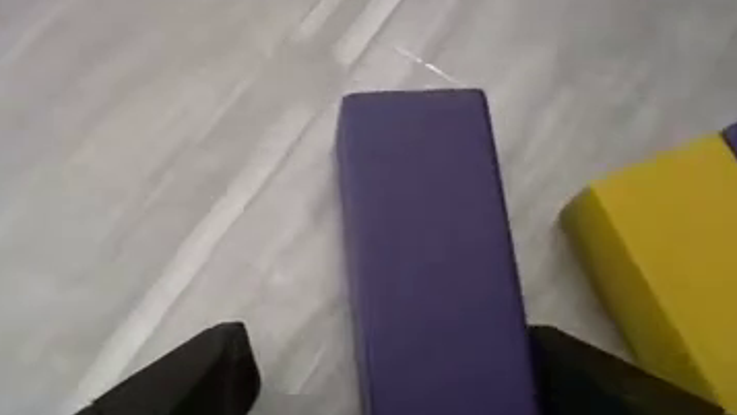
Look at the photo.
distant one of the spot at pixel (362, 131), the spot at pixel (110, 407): The spot at pixel (362, 131)
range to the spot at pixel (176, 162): 12 centimeters
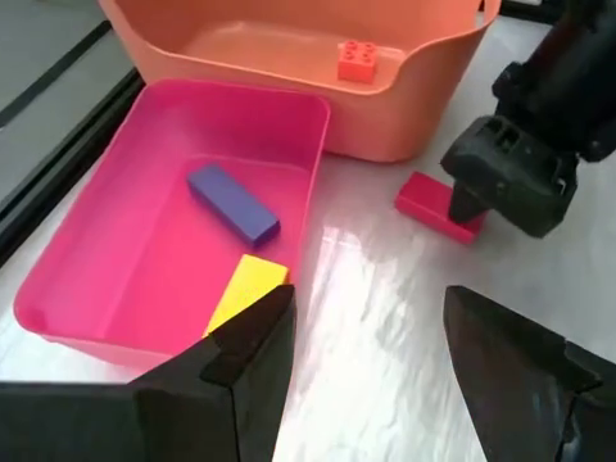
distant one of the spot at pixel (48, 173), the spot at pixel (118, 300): The spot at pixel (48, 173)
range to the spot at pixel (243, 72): 27 centimeters
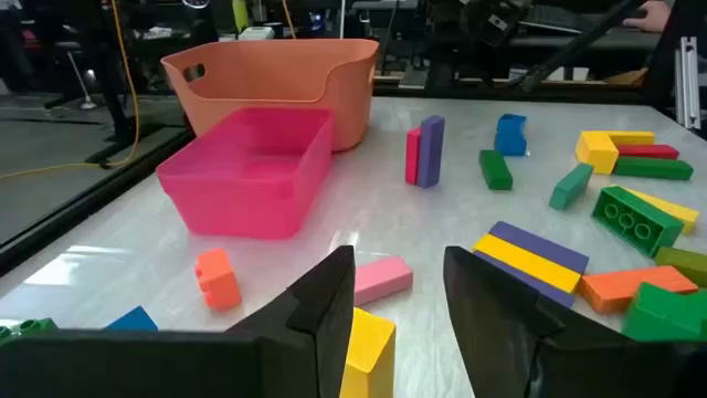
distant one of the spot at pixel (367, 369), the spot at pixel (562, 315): The spot at pixel (367, 369)
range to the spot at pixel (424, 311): 26 centimeters
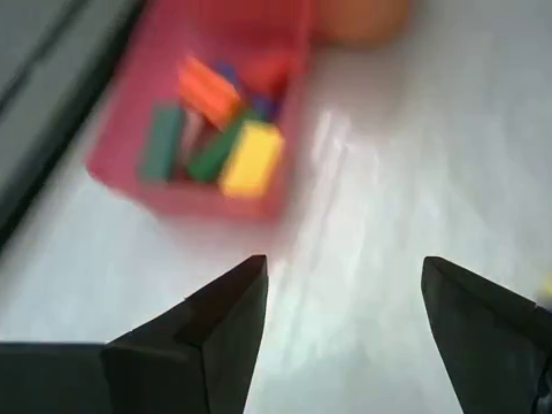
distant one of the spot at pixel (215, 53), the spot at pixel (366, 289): The spot at pixel (215, 53)
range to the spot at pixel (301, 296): 26 centimeters
